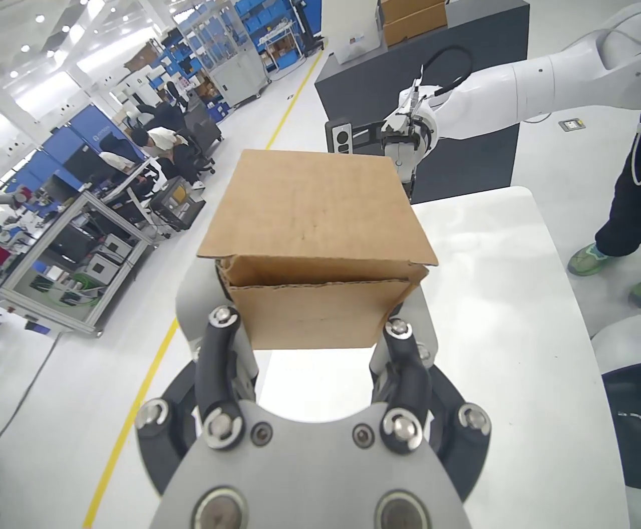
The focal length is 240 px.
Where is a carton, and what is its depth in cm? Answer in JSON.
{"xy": [315, 215], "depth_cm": 9.4}
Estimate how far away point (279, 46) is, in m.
5.664
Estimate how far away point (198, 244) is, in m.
2.505
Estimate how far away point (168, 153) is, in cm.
330.5
